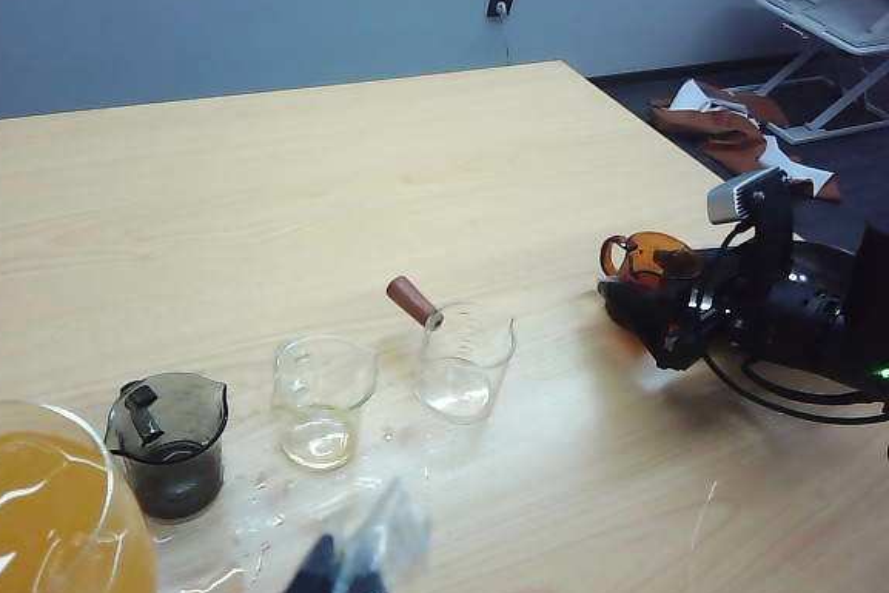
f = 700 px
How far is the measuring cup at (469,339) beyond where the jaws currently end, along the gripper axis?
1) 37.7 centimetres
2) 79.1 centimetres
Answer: 1
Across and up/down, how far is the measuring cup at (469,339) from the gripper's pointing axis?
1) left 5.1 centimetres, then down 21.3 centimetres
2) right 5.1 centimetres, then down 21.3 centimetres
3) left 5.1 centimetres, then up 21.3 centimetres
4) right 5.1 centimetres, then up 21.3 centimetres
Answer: 2
